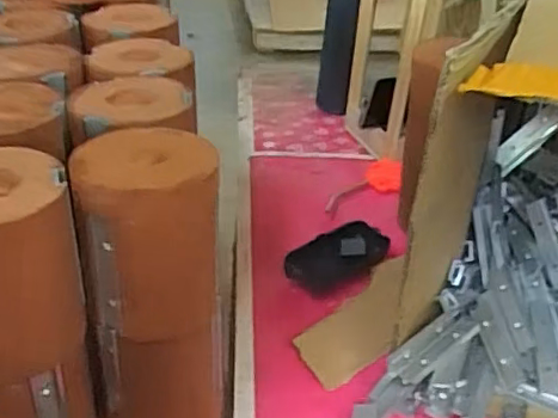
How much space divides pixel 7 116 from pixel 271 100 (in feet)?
1.98

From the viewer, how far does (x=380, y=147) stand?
0.85 metres

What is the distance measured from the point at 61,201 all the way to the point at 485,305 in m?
0.39

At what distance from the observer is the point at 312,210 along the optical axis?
2.384 ft

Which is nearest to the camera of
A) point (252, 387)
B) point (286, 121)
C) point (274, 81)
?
point (252, 387)

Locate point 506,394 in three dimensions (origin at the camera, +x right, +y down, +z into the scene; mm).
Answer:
(181, 148, 534)

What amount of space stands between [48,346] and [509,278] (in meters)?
0.40

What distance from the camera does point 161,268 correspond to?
37.0 centimetres

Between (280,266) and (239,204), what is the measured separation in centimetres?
9.0

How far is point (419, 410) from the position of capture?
1.697ft

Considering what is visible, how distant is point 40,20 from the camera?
57.0cm

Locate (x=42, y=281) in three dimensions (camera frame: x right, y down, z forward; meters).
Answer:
(-0.118, 0.036, 0.344)

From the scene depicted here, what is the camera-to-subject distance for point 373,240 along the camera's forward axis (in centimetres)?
66.8

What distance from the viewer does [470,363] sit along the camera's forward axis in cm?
53.9

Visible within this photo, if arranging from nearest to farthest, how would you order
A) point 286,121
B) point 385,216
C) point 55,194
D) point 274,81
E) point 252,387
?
point 55,194, point 252,387, point 385,216, point 286,121, point 274,81

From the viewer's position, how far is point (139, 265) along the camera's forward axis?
1.215 ft

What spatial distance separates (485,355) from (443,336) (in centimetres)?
4.2

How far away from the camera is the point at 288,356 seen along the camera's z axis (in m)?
0.56

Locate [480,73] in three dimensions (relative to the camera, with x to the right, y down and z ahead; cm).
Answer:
(12.6, -8.4, 41.7)

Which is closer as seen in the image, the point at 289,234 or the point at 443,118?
the point at 443,118

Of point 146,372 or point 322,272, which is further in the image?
point 322,272

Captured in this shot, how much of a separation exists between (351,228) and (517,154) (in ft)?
0.58

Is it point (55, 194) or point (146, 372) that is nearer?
point (55, 194)
